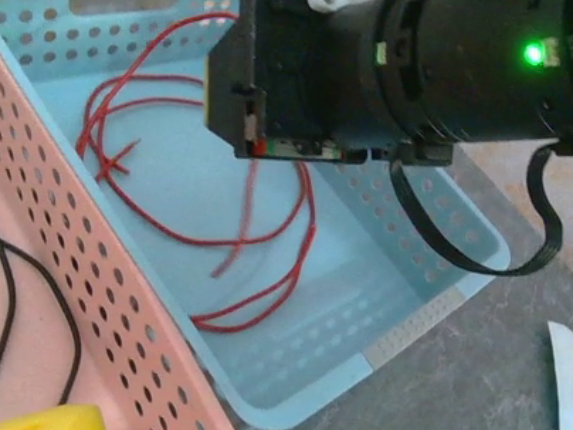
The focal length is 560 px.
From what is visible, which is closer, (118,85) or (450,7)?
(450,7)

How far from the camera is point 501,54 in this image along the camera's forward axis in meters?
0.142

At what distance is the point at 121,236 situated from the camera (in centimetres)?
24.3

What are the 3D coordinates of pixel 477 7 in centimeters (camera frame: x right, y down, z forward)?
(5.2, -5.6, 14.8)

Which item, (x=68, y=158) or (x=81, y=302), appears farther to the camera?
(x=81, y=302)

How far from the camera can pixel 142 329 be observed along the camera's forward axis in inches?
9.51

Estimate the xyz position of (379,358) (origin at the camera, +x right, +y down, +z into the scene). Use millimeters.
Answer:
(43, 65, 251)

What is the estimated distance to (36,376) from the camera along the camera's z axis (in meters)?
0.275

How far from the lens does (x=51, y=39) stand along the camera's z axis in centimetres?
36.8

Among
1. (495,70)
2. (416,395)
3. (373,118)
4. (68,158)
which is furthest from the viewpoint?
(416,395)

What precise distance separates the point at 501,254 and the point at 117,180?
243 millimetres

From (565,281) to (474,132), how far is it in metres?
0.368

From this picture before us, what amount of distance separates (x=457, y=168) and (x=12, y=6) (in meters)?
0.372

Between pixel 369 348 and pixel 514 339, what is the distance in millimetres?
206

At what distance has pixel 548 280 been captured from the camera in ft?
1.516

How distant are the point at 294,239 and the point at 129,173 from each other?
0.379ft

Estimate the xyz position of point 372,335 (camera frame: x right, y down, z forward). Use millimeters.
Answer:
(56, 79, 361)

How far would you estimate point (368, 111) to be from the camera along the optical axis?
0.189 metres

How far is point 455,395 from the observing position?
0.356 m

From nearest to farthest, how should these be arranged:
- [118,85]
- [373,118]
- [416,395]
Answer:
[373,118], [416,395], [118,85]

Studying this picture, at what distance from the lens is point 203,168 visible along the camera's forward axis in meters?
0.394

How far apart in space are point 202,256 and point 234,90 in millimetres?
159

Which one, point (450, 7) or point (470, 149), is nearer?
point (450, 7)
